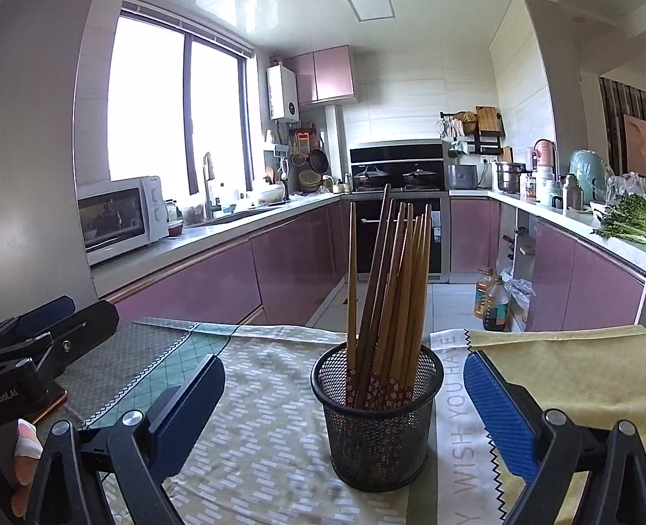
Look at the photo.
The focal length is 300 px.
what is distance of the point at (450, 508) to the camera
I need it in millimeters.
142

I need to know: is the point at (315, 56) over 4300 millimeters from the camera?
No.

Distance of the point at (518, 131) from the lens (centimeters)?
187.0

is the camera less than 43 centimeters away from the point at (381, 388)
Yes.

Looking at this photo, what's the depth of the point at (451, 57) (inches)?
87.4

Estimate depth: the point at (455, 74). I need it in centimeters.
227.2

